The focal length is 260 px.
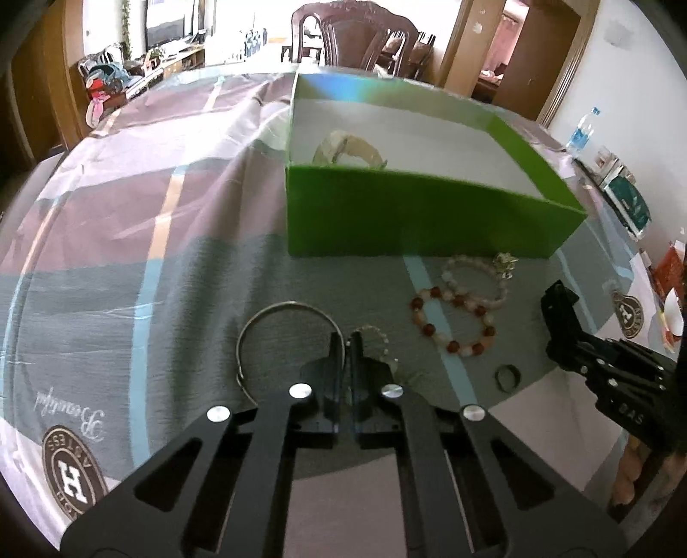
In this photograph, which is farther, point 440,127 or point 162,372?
point 440,127

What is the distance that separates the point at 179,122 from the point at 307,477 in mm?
417

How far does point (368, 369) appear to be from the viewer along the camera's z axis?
3.60 inches

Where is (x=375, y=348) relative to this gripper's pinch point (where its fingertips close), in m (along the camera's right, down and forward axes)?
(0.019, 0.009, 0.019)

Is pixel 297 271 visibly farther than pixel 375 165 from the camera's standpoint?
No

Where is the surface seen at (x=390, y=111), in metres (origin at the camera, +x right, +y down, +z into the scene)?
(0.057, -0.196, 0.274)

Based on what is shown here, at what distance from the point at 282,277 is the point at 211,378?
0.252 feet

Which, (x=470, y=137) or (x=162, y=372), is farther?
(x=470, y=137)

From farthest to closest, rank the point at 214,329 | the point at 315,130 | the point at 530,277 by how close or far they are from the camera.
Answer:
the point at 315,130 > the point at 530,277 > the point at 214,329

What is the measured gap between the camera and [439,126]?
29.2cm

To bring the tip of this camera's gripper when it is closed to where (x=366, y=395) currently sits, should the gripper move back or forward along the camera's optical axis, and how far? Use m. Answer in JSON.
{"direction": "back", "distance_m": 0.054}

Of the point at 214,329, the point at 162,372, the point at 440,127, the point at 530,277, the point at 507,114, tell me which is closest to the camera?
the point at 162,372

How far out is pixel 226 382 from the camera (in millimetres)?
122

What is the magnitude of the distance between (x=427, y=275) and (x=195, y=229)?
16.9 centimetres

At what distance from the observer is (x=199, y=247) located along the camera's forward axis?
154 millimetres

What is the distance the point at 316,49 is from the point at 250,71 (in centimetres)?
309.8

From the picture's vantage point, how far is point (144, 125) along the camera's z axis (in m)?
0.267

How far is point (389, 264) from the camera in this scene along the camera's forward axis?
186mm

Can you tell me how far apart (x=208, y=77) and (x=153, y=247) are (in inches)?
19.50

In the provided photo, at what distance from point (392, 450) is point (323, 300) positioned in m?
0.098

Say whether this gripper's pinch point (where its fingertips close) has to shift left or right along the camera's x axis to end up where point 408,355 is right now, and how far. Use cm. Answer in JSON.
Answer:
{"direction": "right", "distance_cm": 3.9}

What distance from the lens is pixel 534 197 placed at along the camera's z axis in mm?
148

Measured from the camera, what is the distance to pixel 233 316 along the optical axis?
5.66 inches

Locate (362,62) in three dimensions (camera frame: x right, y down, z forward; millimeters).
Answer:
(66, -743, 715)

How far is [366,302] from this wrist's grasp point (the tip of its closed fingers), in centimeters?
4.2

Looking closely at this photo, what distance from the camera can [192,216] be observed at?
0.600ft

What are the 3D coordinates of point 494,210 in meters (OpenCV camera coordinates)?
(0.103, -0.043, 0.156)
